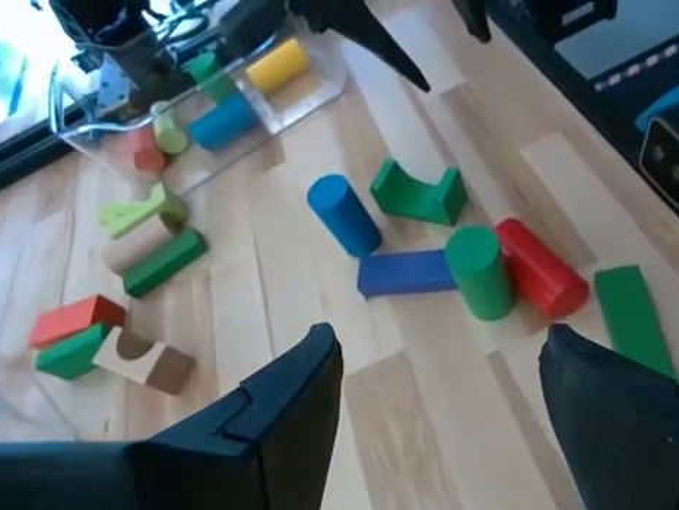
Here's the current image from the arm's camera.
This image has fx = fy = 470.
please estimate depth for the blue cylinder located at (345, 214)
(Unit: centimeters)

30.7 cm.

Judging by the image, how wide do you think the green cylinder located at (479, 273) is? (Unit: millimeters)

26 mm.

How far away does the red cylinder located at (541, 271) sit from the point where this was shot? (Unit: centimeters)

26.4 cm.

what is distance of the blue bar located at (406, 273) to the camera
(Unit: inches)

12.1 in.

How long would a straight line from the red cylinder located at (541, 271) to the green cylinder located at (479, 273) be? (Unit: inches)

1.7 in.

